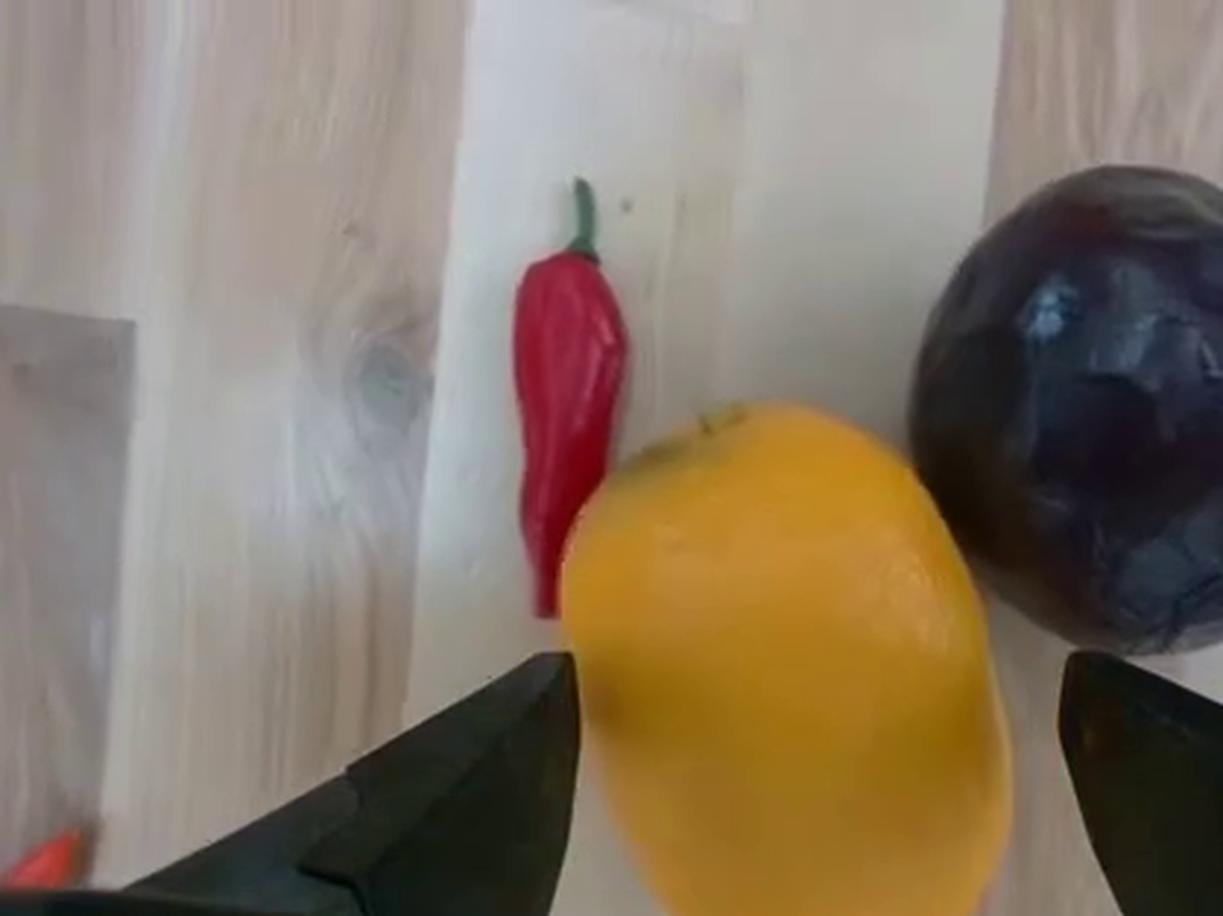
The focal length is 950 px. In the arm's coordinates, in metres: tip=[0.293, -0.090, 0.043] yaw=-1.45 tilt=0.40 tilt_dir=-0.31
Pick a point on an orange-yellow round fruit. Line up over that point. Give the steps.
Orange-yellow round fruit: pixel (785, 689)
Going straight down, the gripper lands at: (822, 702)
Error right in the picture ≈ -0.004 m
Error up in the picture ≈ 0.002 m
Picture right, in the arm's axes = (cos(yaw), sin(yaw)) = (cos(-1.45), sin(-1.45)) = (0.121, -0.993)
Picture up, in the arm's axes = (-sin(yaw), cos(yaw)) = (0.993, 0.121)
Move = error right × picture right + error up × picture up = -0.004 × (0.121, -0.993) + 0.002 × (0.993, 0.121) = (0.002, 0.004) m
Target = tip + move = (0.293, -0.090) + (0.002, 0.004) = (0.295, -0.086) m
Distance to move = √(0.002² + 0.004²) = 0.004 m
Already lined up (within 0.02 m)? 0.004 < 0.02, so yes
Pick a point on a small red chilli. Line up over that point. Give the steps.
Small red chilli: pixel (569, 381)
Going straight down, the gripper lands at: (822, 702)
Error right in the picture ≈ -0.028 m
Error up in the picture ≈ 0.043 m
Picture right, in the arm's axes = (cos(yaw), sin(yaw)) = (cos(-1.45), sin(-1.45)) = (0.121, -0.993)
Picture up, in the arm's axes = (-sin(yaw), cos(yaw)) = (0.993, 0.121)
Move = error right × picture right + error up × picture up = -0.028 × (0.121, -0.993) + 0.043 × (0.993, 0.121) = (0.039, 0.033) m
Target = tip + move = (0.293, -0.090) + (0.039, 0.033) = (0.332, -0.057) m
Distance to move = √(0.039² + 0.033²) = 0.051 m
Already lined up (within 0.02 m)? 0.051 ≥ 0.02, so no
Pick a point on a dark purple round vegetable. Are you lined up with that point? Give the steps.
Dark purple round vegetable: pixel (1151, 396)
Going straight down, the gripper lands at: (822, 702)
Error right in the picture ≈ 0.040 m
Error up in the picture ≈ 0.035 m
Picture right, in the arm's axes = (cos(yaw), sin(yaw)) = (cos(-1.45), sin(-1.45)) = (0.121, -0.993)
Picture up, in the arm's axes = (-sin(yaw), cos(yaw)) = (0.993, 0.121)
Move = error right × picture right + error up × picture up = 0.040 × (0.121, -0.993) + 0.035 × (0.993, 0.121) = (0.040, -0.035) m
Target = tip + move = (0.293, -0.090) + (0.040, -0.035) = (0.333, -0.125) m
Distance to move = √(0.040² + (-0.035)²) = 0.053 m
Lined up (within 0.02 m)? 0.053 ≥ 0.02, so no
